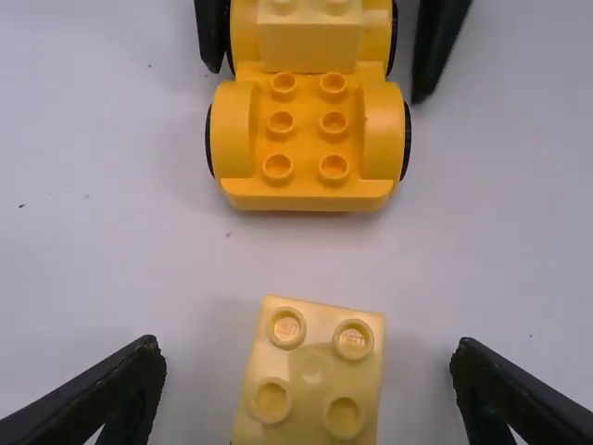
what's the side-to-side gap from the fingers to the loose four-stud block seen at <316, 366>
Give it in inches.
Right: 0.1 in.
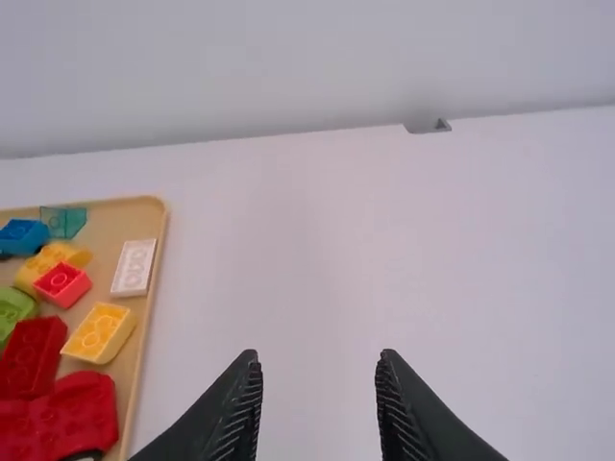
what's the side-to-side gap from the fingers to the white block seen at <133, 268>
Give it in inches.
Left: 7.0 in.
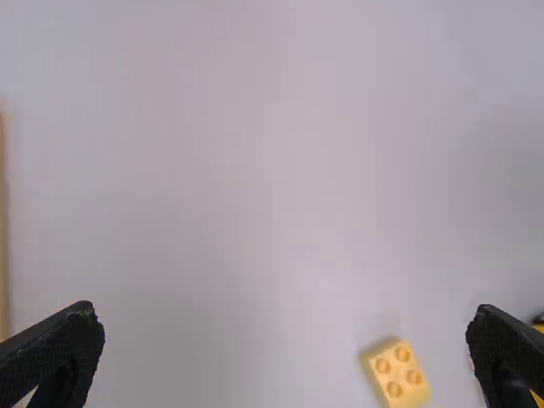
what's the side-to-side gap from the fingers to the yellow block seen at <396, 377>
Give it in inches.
Right: 3.0 in.
